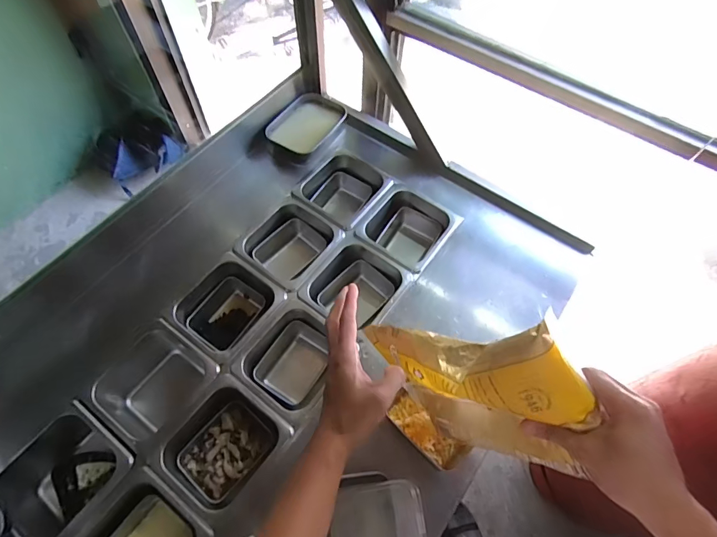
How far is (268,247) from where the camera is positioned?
915 millimetres

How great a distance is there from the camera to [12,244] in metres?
1.703

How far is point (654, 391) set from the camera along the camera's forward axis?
84.2cm

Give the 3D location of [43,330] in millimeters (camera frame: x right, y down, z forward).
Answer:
(-563, 112, 751)

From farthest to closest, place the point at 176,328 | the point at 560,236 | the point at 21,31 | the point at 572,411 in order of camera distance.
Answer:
the point at 21,31
the point at 560,236
the point at 176,328
the point at 572,411

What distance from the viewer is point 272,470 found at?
651 mm

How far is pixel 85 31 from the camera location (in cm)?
155.7

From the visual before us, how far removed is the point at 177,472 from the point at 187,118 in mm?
1468

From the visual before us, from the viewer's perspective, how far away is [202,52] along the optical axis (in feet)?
5.933

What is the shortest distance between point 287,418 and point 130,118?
1.571 metres

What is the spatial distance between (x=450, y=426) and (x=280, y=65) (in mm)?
2183

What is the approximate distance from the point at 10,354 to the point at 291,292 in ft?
1.618

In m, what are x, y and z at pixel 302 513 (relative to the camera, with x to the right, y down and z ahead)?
(-0.052, 0.230, 0.394)

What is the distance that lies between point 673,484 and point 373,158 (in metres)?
0.893

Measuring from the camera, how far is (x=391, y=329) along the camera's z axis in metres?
0.536

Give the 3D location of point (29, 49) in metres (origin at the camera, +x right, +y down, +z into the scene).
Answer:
(-1.213, -0.810, 1.551)

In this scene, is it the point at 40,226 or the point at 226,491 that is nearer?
the point at 226,491

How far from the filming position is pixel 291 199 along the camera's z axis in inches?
34.89

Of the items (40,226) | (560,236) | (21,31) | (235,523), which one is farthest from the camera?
(40,226)

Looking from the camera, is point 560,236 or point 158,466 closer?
point 158,466

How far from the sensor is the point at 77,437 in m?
0.732

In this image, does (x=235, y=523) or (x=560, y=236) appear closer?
(x=235, y=523)

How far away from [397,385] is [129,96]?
1.741m
